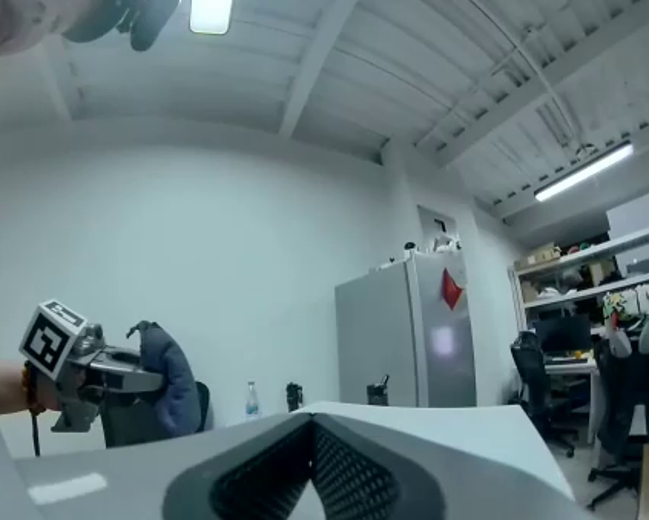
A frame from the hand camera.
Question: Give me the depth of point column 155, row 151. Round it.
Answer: Roughly 129 centimetres.

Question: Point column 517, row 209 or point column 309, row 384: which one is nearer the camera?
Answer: Point column 309, row 384 is in front.

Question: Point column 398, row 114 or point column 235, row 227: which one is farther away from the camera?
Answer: Point column 398, row 114 is the more distant one.

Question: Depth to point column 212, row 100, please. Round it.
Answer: Roughly 152 centimetres from the viewpoint.

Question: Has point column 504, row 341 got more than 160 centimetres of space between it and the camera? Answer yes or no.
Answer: yes

